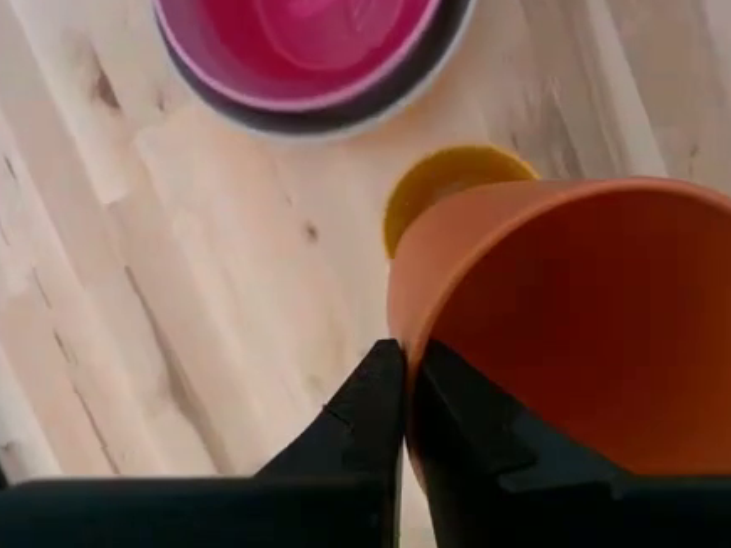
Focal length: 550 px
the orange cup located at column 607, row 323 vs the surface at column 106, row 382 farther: the surface at column 106, row 382
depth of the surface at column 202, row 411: 40.1 cm
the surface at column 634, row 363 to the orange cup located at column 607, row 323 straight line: 1.3 cm
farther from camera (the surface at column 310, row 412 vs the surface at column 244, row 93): the surface at column 310, row 412
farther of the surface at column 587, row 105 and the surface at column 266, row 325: the surface at column 266, row 325
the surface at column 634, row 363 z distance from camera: 14.1 cm
